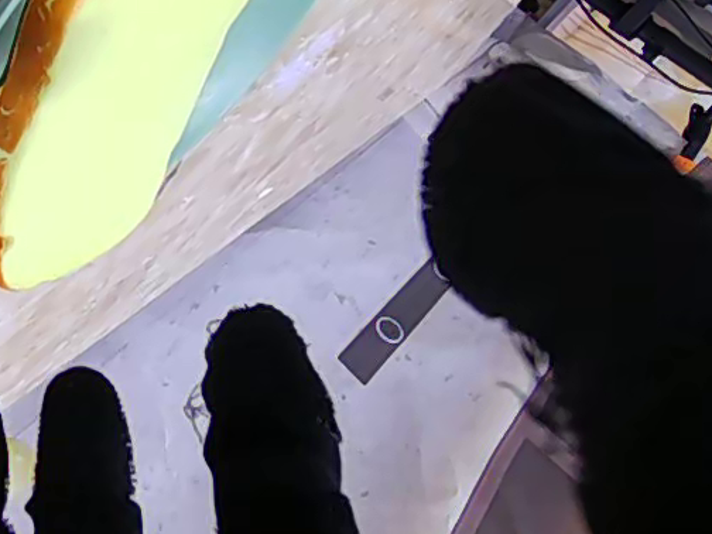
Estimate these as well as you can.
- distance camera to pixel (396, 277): 0.83 metres
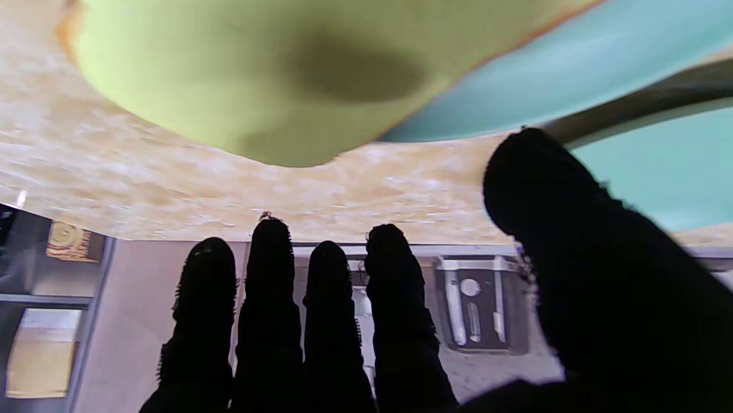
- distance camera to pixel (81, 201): 0.31 metres
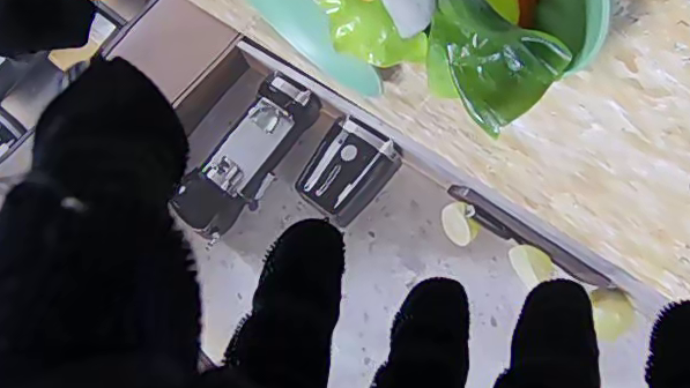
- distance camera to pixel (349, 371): 0.63 metres
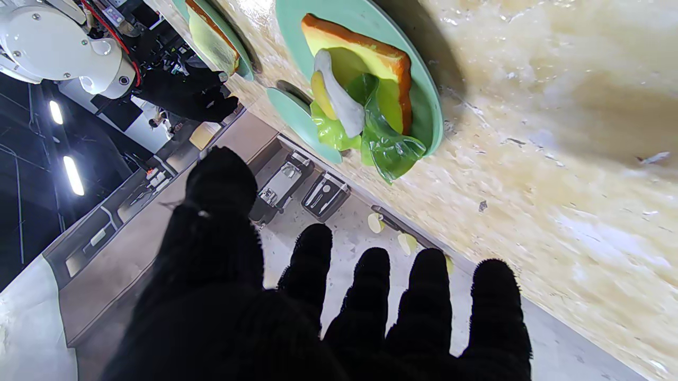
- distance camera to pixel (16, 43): 0.29 metres
